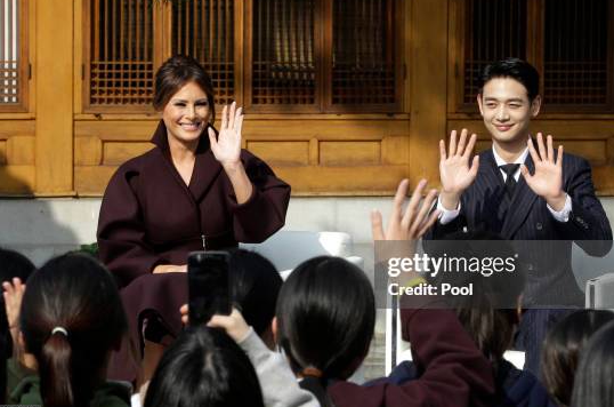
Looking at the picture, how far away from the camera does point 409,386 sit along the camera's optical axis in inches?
245

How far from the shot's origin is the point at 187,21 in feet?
59.1

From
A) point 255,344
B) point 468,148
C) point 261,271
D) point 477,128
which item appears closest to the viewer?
point 255,344

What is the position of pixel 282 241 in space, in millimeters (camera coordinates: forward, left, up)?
(11536, 110, -172)

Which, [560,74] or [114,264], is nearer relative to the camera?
[114,264]

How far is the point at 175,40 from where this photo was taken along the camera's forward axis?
1807 centimetres

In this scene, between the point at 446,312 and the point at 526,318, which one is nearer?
the point at 446,312

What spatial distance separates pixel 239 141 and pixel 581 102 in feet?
28.2

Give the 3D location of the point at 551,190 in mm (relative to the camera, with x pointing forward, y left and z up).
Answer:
(8655, -827, 44)

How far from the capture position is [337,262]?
6.19m

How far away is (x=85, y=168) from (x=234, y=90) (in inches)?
46.4

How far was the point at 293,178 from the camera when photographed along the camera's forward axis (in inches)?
704

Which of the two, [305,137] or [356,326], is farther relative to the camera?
[305,137]

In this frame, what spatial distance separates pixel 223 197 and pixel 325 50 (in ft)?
25.6

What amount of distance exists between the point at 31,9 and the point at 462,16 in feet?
9.90

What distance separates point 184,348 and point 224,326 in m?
0.57

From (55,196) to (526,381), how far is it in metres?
11.6

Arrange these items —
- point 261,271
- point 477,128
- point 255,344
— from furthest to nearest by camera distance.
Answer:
point 477,128 → point 261,271 → point 255,344

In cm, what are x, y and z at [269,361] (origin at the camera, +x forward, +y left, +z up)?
(559, 8, -34)

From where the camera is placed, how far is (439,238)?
8431mm

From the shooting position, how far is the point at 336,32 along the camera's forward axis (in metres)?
18.2

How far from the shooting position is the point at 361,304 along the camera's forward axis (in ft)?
19.7

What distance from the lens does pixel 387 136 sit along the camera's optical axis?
59.0 ft
